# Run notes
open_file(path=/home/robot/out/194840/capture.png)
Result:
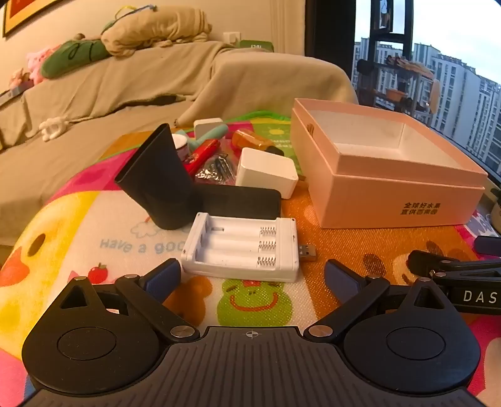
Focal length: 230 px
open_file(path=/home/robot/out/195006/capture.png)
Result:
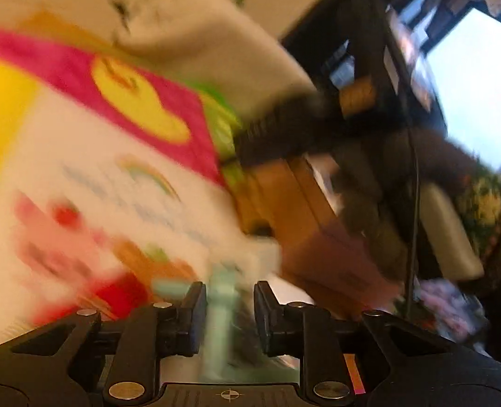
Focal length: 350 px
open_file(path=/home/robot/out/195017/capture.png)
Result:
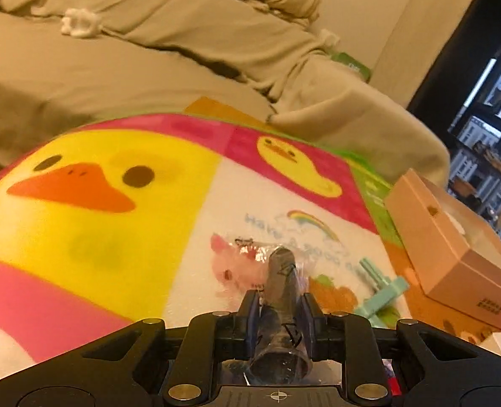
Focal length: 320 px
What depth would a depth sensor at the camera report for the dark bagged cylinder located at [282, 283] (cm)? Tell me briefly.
Approximately 15.1 centimetres.

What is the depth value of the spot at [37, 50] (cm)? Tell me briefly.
Close to 56.6 centimetres.

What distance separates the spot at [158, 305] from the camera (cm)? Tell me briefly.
Maybe 14.5 centimetres.

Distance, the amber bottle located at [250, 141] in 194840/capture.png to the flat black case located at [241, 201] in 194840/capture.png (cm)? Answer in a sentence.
I get 10.9 centimetres.

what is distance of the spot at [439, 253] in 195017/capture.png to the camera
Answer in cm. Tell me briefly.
27.4 centimetres or so.

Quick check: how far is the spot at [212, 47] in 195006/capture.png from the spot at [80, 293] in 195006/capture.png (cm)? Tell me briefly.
approx 40.5 centimetres

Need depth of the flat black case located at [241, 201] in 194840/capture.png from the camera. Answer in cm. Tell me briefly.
About 19.6 centimetres from the camera.

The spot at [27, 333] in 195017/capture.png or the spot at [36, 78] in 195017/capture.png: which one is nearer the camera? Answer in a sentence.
The spot at [27, 333] in 195017/capture.png is nearer the lens.

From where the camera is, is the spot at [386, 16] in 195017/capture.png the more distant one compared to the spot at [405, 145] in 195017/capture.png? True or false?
True

